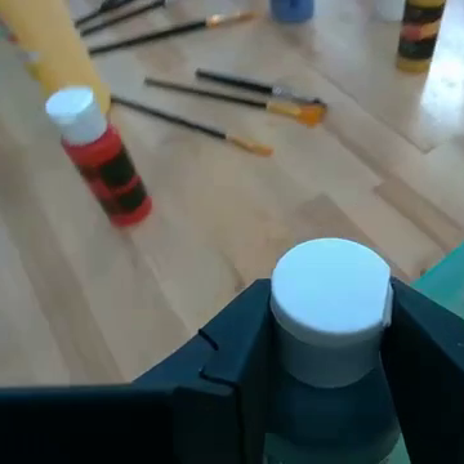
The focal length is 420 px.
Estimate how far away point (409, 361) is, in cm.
8.4
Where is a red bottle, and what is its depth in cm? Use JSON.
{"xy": [92, 141], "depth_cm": 24.5}
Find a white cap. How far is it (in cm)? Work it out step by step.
Location: (71, 107)
Opposite edges: (64, 89), (89, 141)
Apparent span = √((89 - 64)² + (141 - 89)²) = 58 px
Real span ≈ 3.3 cm
Distance = focal length · real span / apparent span = 420 · 3.3 / 58 = 23.9 cm
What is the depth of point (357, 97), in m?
0.38
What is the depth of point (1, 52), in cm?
45.0
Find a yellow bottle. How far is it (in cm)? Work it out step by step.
Location: (36, 19)
Opposite edges: (28, 67), (78, 37)
Apparent span = √((78 - 28)² + (67 - 37)²) = 58 px
Real span ≈ 4.4 cm
Distance = focal length · real span / apparent span = 420 · 4.4 / 58 = 31.9 cm
